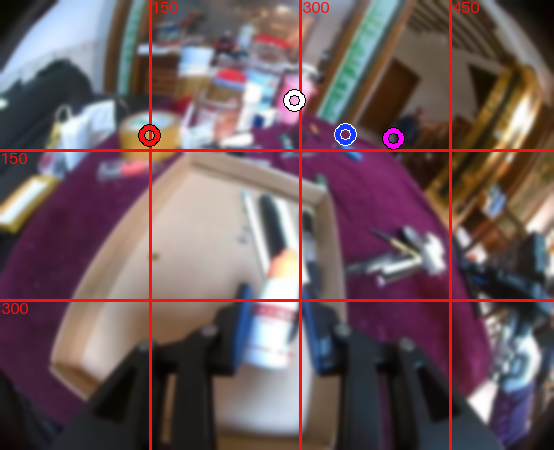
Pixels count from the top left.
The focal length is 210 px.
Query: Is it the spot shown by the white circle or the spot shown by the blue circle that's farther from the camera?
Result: I think the spot shown by the blue circle.
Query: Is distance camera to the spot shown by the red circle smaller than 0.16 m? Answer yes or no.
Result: no
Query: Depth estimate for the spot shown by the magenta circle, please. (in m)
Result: The camera is 4.198 m from the spot shown by the magenta circle.
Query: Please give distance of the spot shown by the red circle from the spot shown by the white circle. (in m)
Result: 0.401 m
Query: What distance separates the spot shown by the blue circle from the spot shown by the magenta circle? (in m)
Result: That's roughly 4.759 m.
